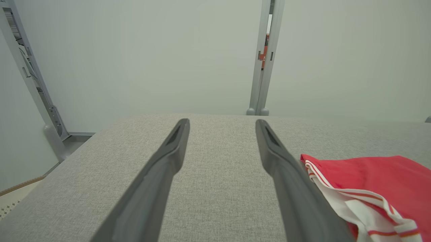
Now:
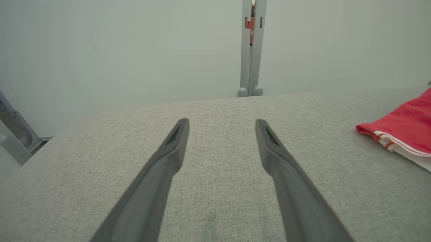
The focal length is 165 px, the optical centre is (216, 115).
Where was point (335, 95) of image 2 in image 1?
[325, 121]
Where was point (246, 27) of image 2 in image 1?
[259, 58]
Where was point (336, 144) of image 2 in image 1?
[317, 155]
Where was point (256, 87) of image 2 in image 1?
[263, 109]
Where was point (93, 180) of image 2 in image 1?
[142, 159]
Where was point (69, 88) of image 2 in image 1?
[104, 93]
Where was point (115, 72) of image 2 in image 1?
[146, 84]
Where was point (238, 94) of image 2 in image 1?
[247, 113]
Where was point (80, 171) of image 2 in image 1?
[132, 153]
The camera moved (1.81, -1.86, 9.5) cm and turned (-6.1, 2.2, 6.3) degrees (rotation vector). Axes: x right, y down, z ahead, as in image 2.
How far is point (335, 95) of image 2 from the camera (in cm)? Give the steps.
Same point in image 1: (325, 121)
Lens distortion: small
Without the rotation = (325, 121) rotated by (6.1, -2.2, -6.3) degrees = (316, 92)
Disparity in x = 316 − 335 = -19 px
Pixels from centre = 316 − 216 = 100 px
Depth = (focal length × move right − pixels from centre × move ahead) / disparity = (165 × 1.81 − 100 × 9.5) / (-19) = (298.65 − 950) / (-19) = -651.35 / (-19) = 34.3 cm
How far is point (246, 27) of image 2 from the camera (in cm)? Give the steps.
Same point in image 1: (259, 58)
Lens distortion: small
Without the rotation = (259, 58) rotated by (6.1, -2.2, -6.3) degrees = (246, 34)
Disparity in y = 34 − 27 = 7 px, too small to triangulate
Depth by eye ≈ 57.4 cm
